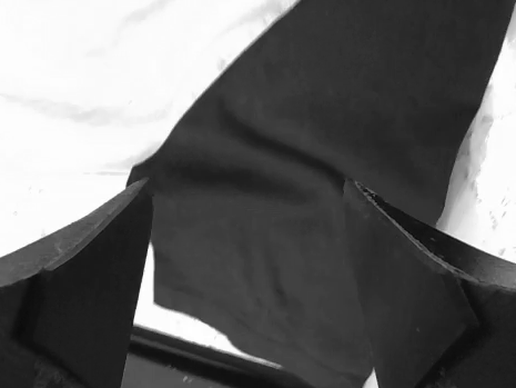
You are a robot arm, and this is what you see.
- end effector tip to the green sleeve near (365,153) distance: 0.12 m
